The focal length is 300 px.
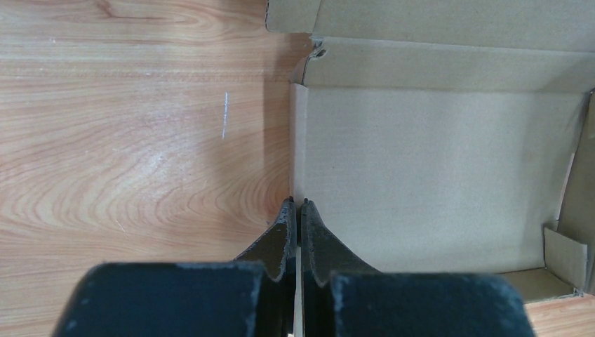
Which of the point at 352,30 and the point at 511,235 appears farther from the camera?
the point at 511,235

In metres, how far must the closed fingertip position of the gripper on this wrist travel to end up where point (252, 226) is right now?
0.035

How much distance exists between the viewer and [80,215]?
14.6cm

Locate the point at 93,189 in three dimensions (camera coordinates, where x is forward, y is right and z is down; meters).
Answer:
(0.144, -0.101, 0.009)

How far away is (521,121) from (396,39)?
111 mm

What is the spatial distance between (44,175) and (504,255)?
0.285 m

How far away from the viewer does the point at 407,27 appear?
0.152 metres

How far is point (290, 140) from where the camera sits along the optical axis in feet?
0.525

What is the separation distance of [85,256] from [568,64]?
0.297 m

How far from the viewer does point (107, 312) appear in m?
0.031

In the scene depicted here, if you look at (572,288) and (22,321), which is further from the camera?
(572,288)

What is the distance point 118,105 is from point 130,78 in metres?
0.014

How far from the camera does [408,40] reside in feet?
0.509

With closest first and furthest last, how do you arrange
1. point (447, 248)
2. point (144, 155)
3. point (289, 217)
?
point (289, 217), point (144, 155), point (447, 248)

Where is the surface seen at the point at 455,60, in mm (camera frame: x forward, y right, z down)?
(168, 85, -62)

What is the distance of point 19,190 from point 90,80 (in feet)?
0.199

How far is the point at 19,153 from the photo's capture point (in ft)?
0.439

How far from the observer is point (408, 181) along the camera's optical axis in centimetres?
18.5

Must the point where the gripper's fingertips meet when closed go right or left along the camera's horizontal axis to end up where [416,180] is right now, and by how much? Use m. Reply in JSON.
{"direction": "right", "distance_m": 0.071}

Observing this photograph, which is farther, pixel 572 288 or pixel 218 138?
pixel 572 288

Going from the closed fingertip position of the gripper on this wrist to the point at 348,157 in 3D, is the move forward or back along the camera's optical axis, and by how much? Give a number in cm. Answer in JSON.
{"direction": "forward", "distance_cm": 2.2}

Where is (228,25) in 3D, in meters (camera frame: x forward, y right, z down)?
(0.142, -0.035, -0.068)

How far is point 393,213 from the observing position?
0.188m

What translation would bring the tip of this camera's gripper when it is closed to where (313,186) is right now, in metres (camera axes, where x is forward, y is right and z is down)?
(0.021, 0.007, -0.009)

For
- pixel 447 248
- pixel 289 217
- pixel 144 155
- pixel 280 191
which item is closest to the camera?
pixel 289 217

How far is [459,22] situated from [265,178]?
13.0cm

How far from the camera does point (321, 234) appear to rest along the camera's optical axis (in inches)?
3.94
